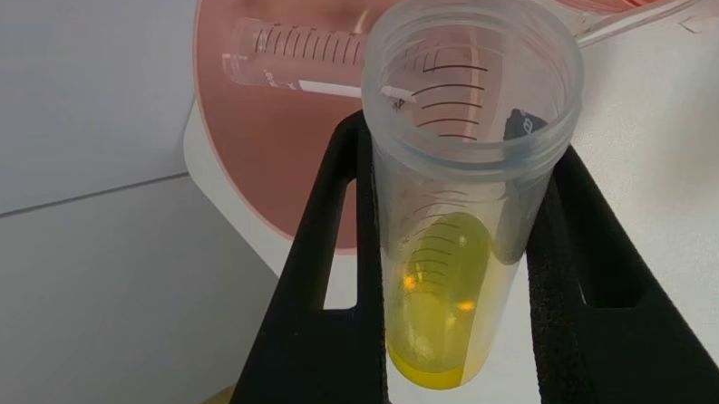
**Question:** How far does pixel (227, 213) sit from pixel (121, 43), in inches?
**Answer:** approx. 5.3 in

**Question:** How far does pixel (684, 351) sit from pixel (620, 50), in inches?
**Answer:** approx. 7.4 in

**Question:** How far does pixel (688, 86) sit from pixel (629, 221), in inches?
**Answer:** approx. 2.4 in

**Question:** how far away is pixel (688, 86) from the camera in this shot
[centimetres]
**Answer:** approx. 21.3 cm

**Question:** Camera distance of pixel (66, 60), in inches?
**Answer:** approx. 12.3 in

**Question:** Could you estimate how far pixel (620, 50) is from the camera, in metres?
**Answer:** approx. 0.226 m

